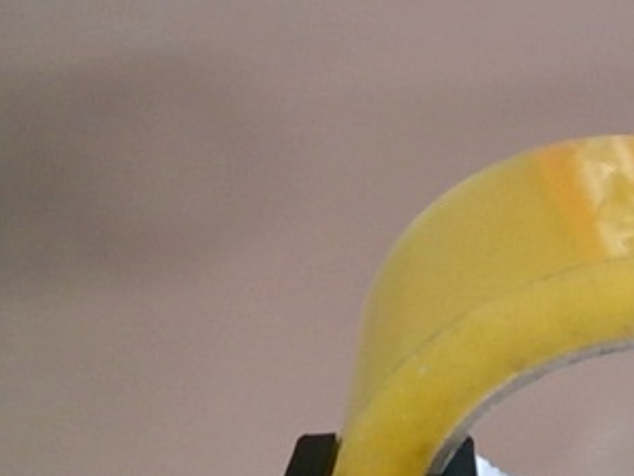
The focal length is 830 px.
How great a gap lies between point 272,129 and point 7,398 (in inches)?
8.49

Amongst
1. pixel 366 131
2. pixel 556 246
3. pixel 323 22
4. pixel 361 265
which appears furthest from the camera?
pixel 361 265

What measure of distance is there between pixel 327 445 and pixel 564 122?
46.0cm

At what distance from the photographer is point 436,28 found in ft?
1.644

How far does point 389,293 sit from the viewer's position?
154mm

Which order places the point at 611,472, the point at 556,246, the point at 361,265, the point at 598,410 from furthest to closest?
the point at 611,472 → the point at 598,410 → the point at 361,265 → the point at 556,246

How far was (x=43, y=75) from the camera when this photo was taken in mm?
437

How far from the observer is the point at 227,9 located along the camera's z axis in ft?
1.486

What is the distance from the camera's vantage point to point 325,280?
554 millimetres

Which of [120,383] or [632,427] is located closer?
[120,383]

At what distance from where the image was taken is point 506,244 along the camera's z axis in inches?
5.23

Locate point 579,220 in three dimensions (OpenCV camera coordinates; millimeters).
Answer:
(42, -3, 130)

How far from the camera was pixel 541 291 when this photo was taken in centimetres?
12.1

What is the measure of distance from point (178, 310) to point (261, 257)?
5.9cm

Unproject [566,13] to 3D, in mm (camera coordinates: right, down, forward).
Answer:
(167, -150, 529)

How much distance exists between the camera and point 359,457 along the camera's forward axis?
5.44 inches

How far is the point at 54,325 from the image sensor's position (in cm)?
50.1

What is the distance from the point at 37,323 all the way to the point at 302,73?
0.673ft

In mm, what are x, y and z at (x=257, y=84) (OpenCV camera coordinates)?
(-33, -88, 478)

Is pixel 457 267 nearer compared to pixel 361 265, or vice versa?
pixel 457 267

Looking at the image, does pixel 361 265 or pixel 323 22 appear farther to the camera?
pixel 361 265

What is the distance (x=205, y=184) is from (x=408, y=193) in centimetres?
13.6

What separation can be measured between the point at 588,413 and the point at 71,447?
0.426m
